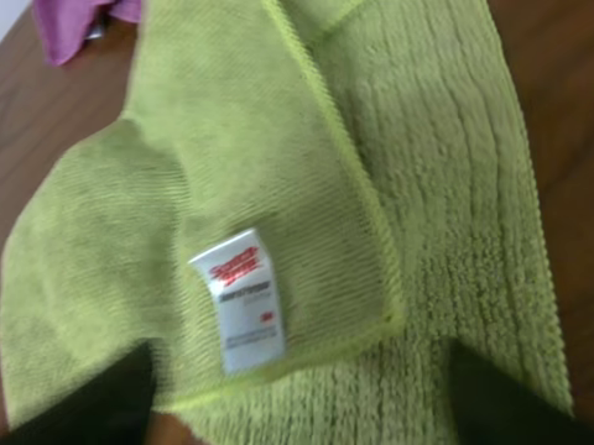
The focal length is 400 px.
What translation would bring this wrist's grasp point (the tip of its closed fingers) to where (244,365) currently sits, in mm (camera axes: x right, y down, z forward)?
(-15, 7, 20)

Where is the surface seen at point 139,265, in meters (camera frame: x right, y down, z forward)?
(-0.059, 0.016, 0.150)

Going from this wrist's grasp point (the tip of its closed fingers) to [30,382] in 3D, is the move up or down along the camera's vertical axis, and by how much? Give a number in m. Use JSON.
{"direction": "down", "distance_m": 0.032}

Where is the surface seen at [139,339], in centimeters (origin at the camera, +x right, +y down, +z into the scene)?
(-5.5, 4.1, 14.0)

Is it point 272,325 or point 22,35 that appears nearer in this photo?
point 272,325

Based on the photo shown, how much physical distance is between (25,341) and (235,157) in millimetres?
120

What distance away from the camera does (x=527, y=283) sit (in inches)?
4.07

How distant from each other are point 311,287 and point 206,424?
6.5 cm

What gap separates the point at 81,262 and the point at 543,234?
0.518 ft

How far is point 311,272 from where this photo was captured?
0.113 meters

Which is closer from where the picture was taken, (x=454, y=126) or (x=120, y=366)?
(x=120, y=366)

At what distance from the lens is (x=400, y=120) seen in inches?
4.83

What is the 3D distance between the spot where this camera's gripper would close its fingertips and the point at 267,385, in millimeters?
37

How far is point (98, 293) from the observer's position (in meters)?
0.149

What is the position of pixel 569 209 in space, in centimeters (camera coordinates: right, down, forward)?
(7.2, -0.3, 10.6)

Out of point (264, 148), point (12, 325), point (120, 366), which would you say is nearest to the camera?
point (120, 366)

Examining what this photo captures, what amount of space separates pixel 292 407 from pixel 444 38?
125mm

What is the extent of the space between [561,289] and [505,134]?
45mm

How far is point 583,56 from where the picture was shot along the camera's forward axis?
0.111m

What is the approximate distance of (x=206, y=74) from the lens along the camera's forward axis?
0.484 feet

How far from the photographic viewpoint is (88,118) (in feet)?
0.752

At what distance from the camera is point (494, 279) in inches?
4.19

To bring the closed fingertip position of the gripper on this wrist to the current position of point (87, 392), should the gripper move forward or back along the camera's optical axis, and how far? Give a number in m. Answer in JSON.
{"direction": "back", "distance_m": 0.028}

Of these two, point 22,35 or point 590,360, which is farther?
point 22,35

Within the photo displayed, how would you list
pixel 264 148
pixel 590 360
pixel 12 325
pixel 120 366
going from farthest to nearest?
pixel 12 325
pixel 264 148
pixel 590 360
pixel 120 366

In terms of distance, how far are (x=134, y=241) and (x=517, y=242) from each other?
13.0 cm

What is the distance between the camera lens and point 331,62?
139mm
